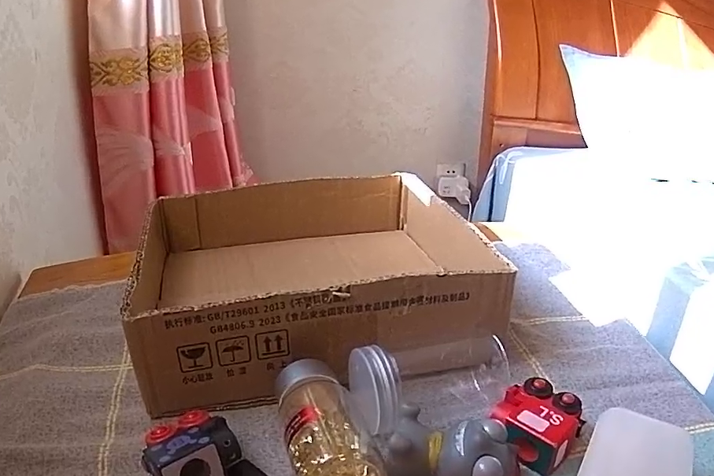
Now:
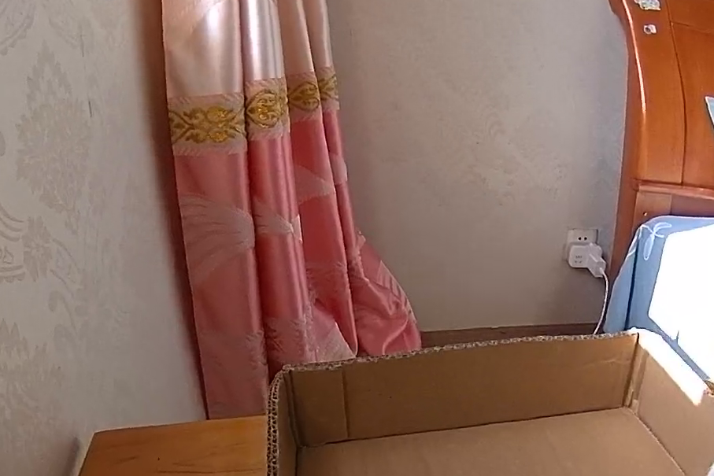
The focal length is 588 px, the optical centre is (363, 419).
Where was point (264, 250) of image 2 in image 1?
[161, 169]
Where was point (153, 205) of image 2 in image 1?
[76, 133]
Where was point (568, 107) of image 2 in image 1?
[436, 58]
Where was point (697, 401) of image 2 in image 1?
[427, 203]
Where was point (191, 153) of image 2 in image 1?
[106, 94]
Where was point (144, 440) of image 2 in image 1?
[67, 268]
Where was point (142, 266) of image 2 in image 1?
[66, 176]
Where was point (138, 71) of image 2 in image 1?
[68, 32]
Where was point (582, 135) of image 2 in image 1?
[449, 82]
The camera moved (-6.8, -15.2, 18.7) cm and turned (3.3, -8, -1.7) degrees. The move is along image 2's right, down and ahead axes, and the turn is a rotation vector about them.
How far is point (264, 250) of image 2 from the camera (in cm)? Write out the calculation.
In image 1: (161, 169)
Lens distortion: too large to triangulate
Depth by eye ≈ 77.8 cm
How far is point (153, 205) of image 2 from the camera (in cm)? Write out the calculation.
In image 1: (76, 133)
Lens distortion: too large to triangulate
Depth by eye ≈ 66.2 cm
